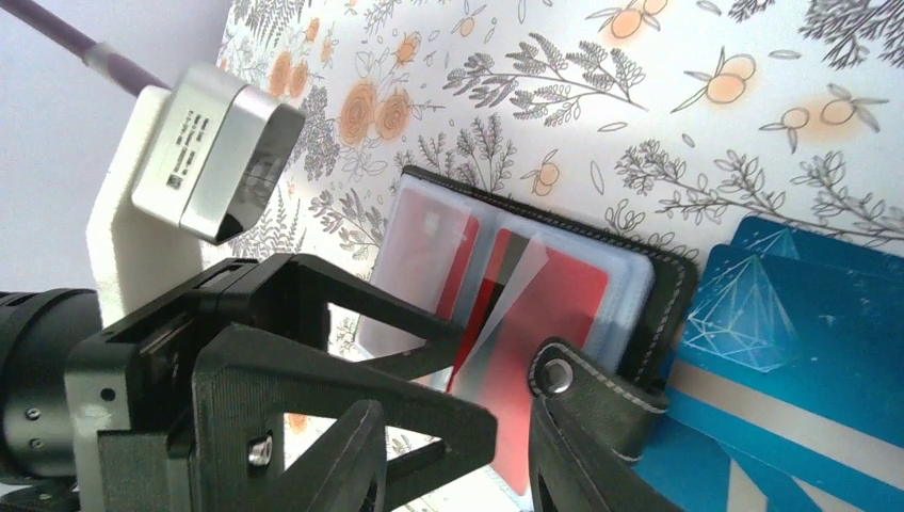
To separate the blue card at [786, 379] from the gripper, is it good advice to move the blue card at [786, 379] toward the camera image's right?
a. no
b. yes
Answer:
b
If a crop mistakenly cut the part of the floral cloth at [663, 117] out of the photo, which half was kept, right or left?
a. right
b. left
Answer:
b
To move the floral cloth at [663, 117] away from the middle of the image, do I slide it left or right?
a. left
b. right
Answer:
b
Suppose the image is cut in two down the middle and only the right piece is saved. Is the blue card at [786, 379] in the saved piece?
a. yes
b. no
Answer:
a
